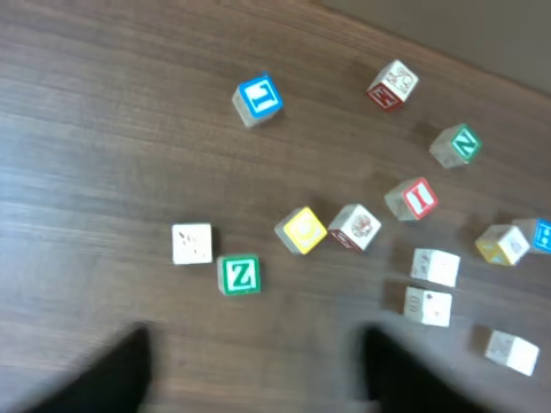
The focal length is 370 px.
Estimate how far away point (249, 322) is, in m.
0.330
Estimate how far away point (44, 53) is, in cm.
30.4
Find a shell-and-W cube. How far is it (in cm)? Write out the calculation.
Location: (392, 87)
Edges: (379, 74), (407, 98)
Size in the image = √((407 - 379)² + (98 - 74)²) = 37 px
Real size ≈ 3.5 cm
Distance from the camera = focal length × real size / size in the image = 370 × 3.5 / 37 = 35.0 cm
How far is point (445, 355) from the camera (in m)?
0.377
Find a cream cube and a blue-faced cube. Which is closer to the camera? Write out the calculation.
Cream cube: at (435, 267), depth ≈ 34.6 cm
Blue-faced cube: at (256, 98), depth ≈ 31.4 cm
Depths: 31.4 < 34.6
Closer to the camera: blue-faced cube
